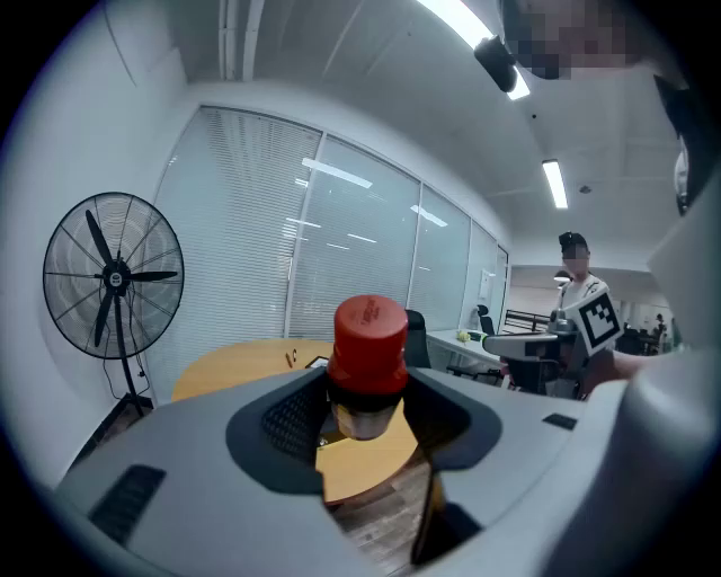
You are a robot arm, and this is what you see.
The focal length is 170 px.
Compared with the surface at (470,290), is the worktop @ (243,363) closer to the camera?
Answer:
Yes.
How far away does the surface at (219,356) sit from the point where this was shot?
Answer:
0.62 metres.
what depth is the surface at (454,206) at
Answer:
1.96 metres.
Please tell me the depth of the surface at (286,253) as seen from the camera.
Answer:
1.08 metres.
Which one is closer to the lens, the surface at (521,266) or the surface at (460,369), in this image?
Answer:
The surface at (460,369).
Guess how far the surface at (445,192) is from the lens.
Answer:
1.87 metres.
